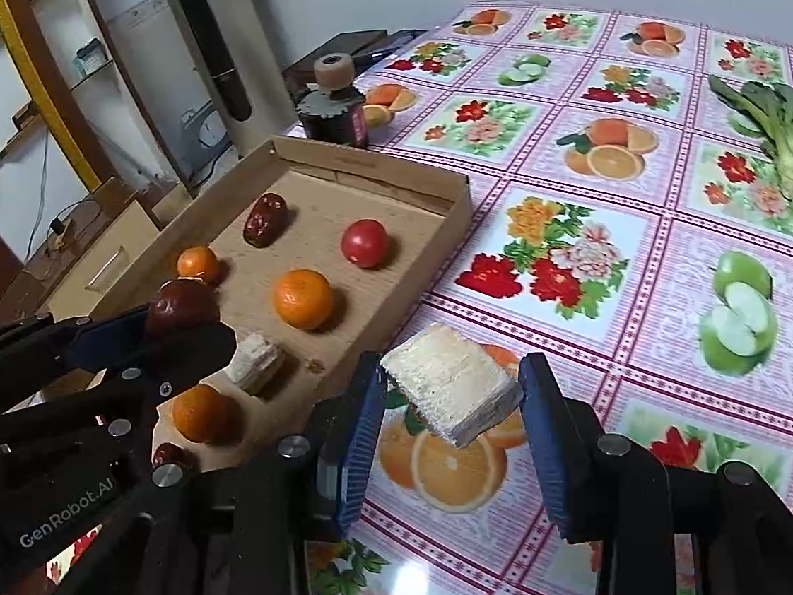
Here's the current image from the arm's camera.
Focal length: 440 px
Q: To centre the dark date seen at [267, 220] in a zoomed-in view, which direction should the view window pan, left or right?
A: left
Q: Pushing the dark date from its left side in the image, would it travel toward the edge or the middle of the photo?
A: the middle
